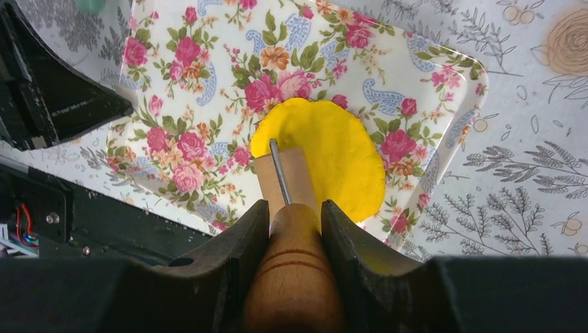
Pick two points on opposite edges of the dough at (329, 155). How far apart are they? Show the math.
True size ≈ 11.7 cm
Edges: (271, 111), (384, 198)
Size in the image = √((384 − 271)² + (198 − 111)²) = 143 px
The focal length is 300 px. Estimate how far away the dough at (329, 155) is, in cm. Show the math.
Depth = focal length × true size ÷ size in the image = 300 × 11.7 ÷ 143 = 24.5 cm
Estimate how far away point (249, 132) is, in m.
0.270
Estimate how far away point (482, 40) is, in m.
0.210
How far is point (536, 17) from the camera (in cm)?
20.0
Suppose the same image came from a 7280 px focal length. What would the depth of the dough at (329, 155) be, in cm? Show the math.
Depth = focal length × true size ÷ size in the image = 7280 × 11.7 ÷ 143 = 595.6 cm
